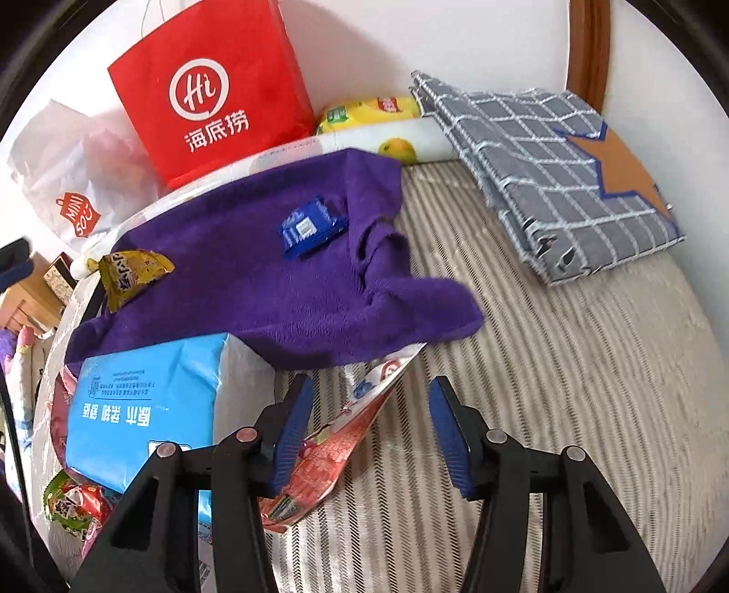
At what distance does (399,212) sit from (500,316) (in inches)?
4.91

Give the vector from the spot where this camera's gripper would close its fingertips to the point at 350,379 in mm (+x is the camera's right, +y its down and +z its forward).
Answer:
(-13, 3, 27)

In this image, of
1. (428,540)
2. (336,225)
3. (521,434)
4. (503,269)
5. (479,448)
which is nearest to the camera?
(479,448)

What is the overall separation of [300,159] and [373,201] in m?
0.13

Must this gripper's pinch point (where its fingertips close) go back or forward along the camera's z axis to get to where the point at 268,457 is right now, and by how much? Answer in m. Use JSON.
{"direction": "back", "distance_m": 0.062}

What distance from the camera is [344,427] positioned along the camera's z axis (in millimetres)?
129

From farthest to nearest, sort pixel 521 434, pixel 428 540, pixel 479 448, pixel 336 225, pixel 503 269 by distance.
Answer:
pixel 336 225 → pixel 503 269 → pixel 521 434 → pixel 428 540 → pixel 479 448

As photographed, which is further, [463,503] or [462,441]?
[463,503]

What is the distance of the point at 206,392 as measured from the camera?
0.10 metres

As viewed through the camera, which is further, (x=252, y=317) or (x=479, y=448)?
(x=252, y=317)

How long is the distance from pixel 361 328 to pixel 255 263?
0.13m

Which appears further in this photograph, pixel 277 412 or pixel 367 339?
pixel 367 339

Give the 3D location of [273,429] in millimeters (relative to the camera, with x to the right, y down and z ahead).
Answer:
(-30, 37, 78)

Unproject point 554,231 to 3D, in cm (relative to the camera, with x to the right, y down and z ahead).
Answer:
(12.9, -5.5, 16.0)

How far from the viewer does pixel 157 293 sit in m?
0.22

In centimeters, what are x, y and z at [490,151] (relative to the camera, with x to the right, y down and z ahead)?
(9.6, -12.8, 18.6)

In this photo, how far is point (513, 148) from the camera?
212mm

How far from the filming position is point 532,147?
0.723 feet

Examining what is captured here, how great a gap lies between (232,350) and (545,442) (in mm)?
166

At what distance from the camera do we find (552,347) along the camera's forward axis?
5.73 inches

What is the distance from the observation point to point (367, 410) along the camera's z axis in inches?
5.21

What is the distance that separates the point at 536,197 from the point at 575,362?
0.12 metres

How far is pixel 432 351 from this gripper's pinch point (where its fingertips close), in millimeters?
47

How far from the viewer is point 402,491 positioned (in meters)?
0.12

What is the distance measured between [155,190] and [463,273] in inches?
17.54

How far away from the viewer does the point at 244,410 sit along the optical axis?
0.376 feet

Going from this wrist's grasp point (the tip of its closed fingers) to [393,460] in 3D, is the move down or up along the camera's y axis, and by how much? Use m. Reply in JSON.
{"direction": "down", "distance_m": 0.039}
